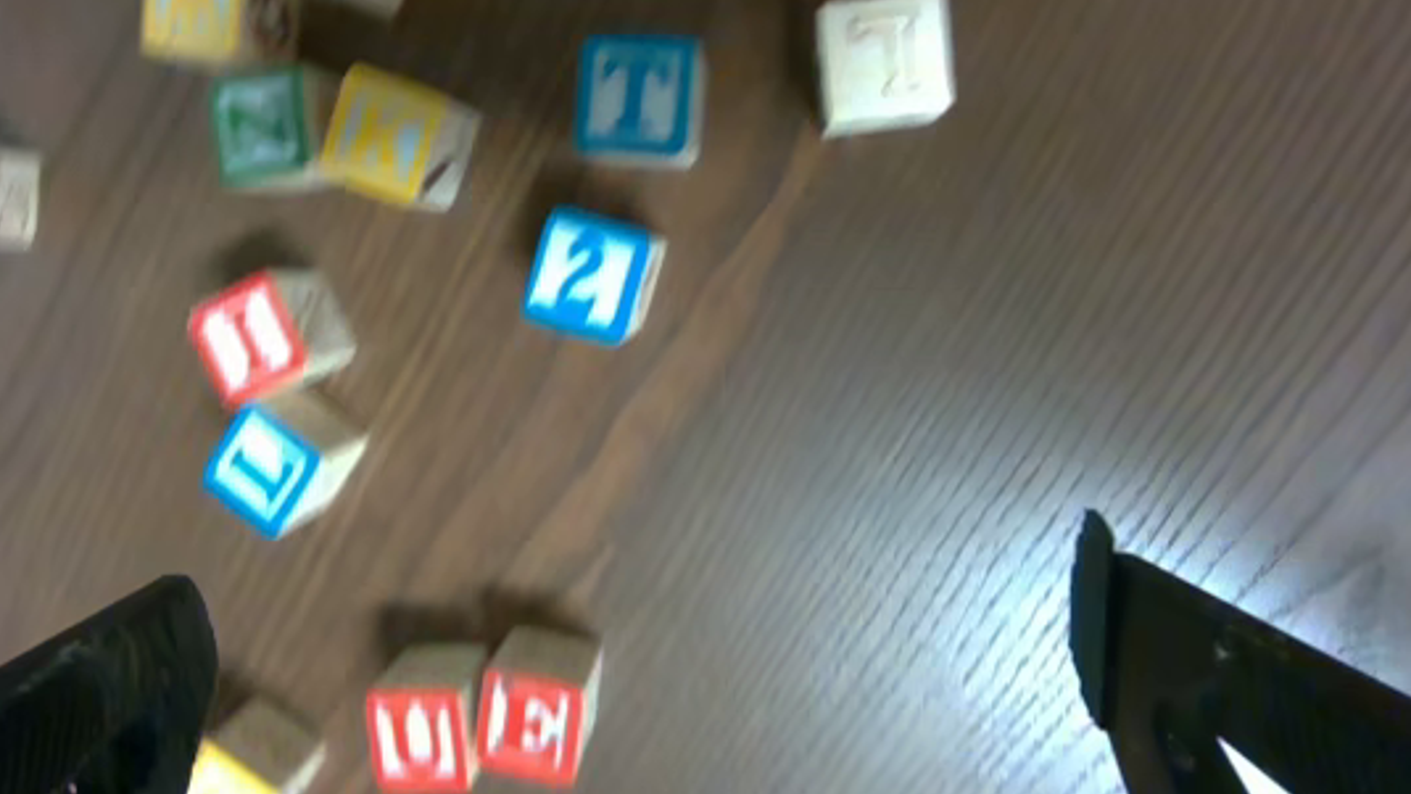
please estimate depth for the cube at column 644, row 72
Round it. 22 centimeters
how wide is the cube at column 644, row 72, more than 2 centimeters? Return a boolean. true
